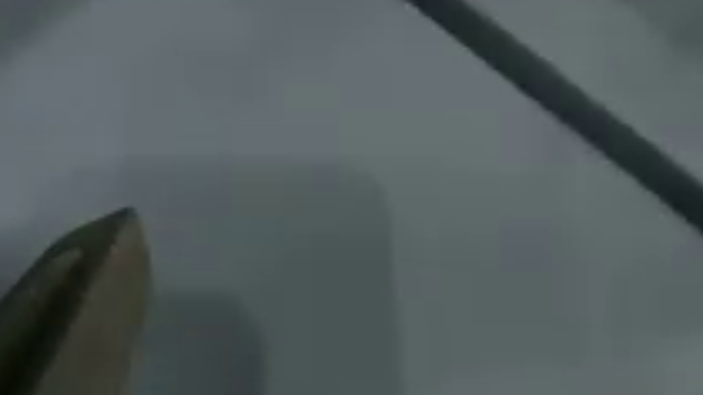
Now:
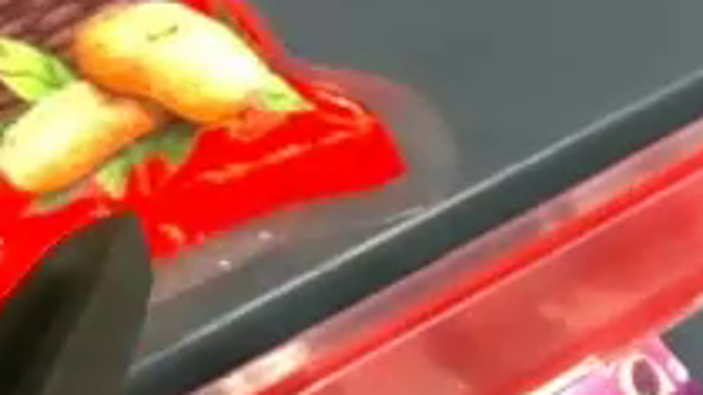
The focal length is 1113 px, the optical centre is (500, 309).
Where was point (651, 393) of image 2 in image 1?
out of view
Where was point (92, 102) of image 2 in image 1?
out of view
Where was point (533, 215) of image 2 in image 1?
out of view
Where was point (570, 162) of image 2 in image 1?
out of view
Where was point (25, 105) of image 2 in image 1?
out of view
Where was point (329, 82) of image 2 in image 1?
out of view
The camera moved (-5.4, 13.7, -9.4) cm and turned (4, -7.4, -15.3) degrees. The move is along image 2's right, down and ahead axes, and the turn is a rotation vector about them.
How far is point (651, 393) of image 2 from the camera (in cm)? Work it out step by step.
Match in image 1: out of view, so can't triangulate
Estimated depth ≈ 60.6 cm
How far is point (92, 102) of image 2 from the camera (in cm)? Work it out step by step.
Match in image 1: out of view, so can't triangulate
Estimated depth ≈ 16.4 cm
